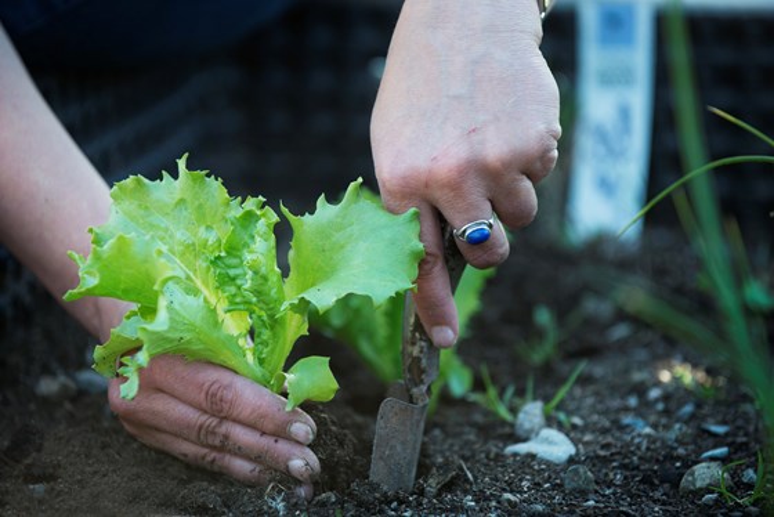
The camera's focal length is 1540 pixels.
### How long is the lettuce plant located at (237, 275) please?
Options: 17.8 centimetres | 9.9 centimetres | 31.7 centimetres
17.8 centimetres

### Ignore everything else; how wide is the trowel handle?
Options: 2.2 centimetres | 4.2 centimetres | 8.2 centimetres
2.2 centimetres

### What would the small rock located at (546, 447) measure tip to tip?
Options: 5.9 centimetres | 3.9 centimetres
3.9 centimetres

